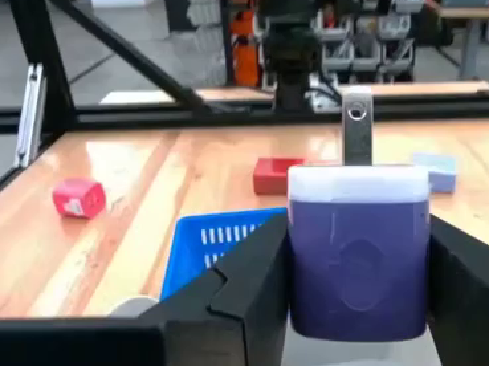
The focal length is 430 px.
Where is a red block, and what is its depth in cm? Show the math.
Position in the image: (78, 196)
Opposite edges: (78, 179), (78, 216)
Apparent size = 216 − 179 = 37 px
Actual size ≈ 3.9 cm
Distance = focal length × actual size / apparent size = 430 × 3.9 / 37 = 45.3 cm
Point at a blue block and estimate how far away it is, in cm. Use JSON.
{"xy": [441, 166], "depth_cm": 48.3}
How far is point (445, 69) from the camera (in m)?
3.359
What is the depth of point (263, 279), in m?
0.070
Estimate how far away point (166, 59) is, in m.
3.421
